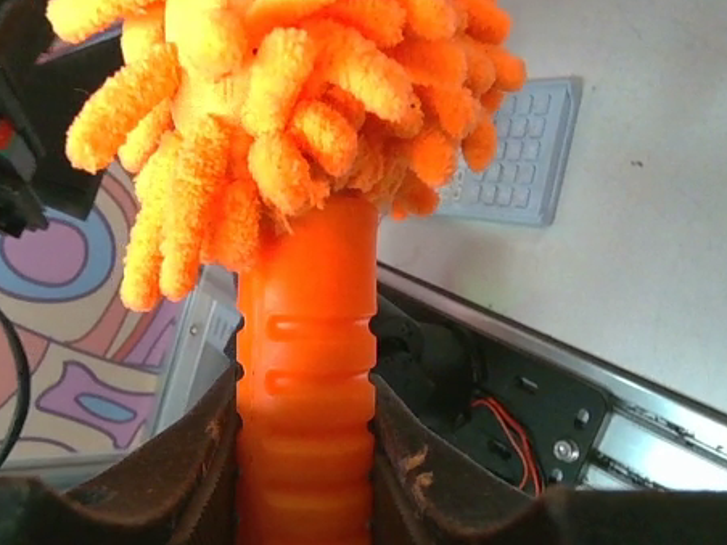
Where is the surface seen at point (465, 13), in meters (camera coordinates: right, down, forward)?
(0.016, -0.042, 0.108)

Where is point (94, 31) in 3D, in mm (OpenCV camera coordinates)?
(-43, -38, 100)

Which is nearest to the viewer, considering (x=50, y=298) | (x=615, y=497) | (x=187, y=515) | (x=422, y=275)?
(x=615, y=497)

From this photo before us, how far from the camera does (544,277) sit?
369 mm

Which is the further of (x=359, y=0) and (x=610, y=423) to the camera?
(x=610, y=423)

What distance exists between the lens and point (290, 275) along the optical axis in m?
0.10

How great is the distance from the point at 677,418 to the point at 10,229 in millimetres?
304

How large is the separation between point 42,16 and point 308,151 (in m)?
0.10

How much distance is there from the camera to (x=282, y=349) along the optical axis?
10.3cm

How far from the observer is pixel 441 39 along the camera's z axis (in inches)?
3.89

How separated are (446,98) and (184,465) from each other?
0.07 metres

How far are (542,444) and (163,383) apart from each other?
1.322 feet

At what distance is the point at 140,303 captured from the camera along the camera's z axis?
3.93 inches

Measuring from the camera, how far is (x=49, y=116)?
248mm

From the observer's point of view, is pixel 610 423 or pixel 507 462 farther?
pixel 507 462

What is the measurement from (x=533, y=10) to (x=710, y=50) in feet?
0.35

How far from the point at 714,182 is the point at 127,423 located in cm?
54.4

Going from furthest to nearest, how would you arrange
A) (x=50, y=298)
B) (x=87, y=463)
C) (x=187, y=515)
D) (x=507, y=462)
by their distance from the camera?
1. (x=87, y=463)
2. (x=50, y=298)
3. (x=507, y=462)
4. (x=187, y=515)

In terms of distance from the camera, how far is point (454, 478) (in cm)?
8.4

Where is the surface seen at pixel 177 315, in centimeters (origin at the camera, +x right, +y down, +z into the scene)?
(-18.3, 4.3, 61.3)

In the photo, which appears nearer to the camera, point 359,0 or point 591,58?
point 359,0

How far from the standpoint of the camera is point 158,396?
2.048ft

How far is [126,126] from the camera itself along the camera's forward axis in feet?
0.34
